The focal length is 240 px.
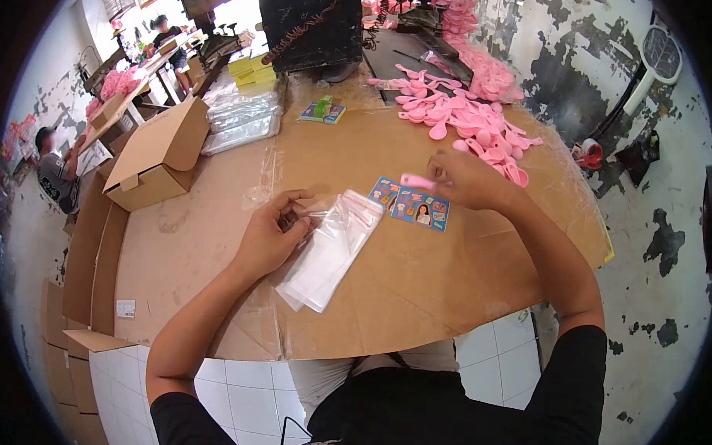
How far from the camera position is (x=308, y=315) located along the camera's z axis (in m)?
0.32

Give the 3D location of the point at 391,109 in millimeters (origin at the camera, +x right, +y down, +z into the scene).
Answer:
(81, -263, 505)

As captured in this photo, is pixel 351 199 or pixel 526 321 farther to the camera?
pixel 526 321

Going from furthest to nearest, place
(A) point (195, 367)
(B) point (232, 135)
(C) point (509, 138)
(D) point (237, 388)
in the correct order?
1. (D) point (237, 388)
2. (B) point (232, 135)
3. (C) point (509, 138)
4. (A) point (195, 367)

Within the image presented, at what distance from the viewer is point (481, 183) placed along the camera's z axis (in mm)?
283

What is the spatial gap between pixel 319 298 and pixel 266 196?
20.4cm

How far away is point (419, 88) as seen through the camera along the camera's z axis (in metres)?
0.50

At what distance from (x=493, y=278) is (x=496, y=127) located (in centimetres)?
33.1

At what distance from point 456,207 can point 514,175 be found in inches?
5.73

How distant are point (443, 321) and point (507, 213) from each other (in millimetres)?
175

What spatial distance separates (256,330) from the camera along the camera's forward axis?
0.30 metres

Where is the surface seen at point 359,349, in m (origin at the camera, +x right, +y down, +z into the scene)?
(0.005, 0.175, 0.296)

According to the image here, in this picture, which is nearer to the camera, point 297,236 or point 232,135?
point 297,236

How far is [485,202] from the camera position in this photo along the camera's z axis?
0.918 feet

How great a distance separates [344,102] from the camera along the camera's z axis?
0.53 m

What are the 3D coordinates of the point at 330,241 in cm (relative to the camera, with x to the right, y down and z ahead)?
(-3.8, 2.9, 35.5)

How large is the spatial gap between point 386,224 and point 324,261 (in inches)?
4.34

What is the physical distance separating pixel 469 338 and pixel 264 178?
1.22 metres

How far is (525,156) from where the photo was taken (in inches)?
16.61

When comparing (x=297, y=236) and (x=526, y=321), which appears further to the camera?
(x=526, y=321)

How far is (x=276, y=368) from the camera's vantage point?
3.267 ft

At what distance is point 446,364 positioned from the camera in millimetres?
479

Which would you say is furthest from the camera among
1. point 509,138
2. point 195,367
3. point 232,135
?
point 232,135
